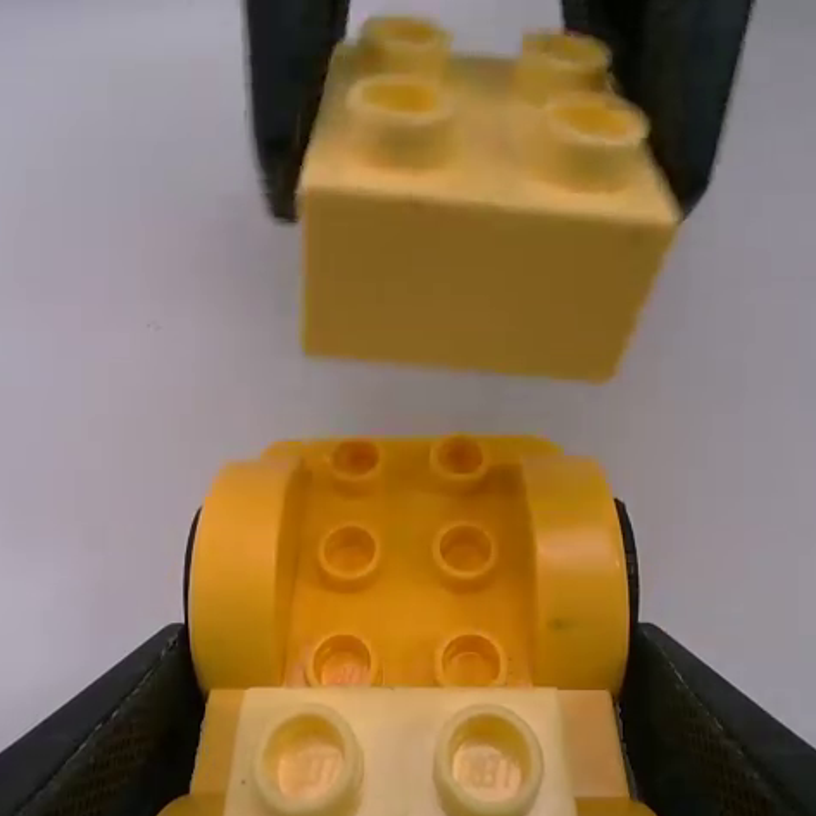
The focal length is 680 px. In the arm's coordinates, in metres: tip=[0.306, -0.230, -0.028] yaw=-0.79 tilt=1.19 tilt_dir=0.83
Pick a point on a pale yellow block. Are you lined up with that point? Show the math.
Pale yellow block: pixel (394, 756)
Going straight down, the gripper lands at: (402, 664)
Error right in the image ~ 0.003 m
Error up in the image ~ -0.020 m
Image right, in the arm's axes = (cos(yaw), sin(yaw)) = (cos(-0.79), sin(-0.79)) = (0.704, -0.710)
Image up, in the arm's axes = (-sin(yaw), cos(yaw)) = (0.710, 0.704)
Move = error right * image right + error up * image up = 0.003 * (0.704, -0.710) + (-0.020) * (0.710, 0.704) = (-0.012, -0.016) m
Target = tip + move = (0.306, -0.230) + (-0.012, -0.016) = (0.294, -0.246) m
Length of the move = sqrt((-0.012)**2 + (-0.016)**2) = 0.02000 m
Lined up (within 0.02 m)? 0.02000 >= 0.02, so no
